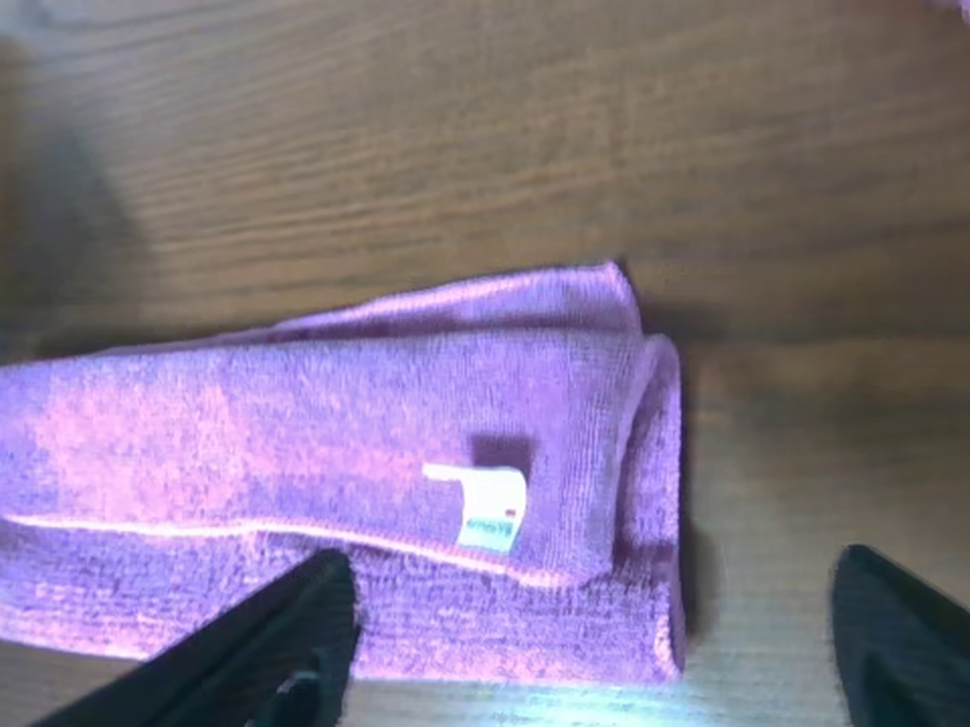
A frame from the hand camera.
[request] How far is the cloth seen at 160,467 from my fingertips? Report lengths in cm. Tell me briefly.
[reply] 19.2 centimetres away.
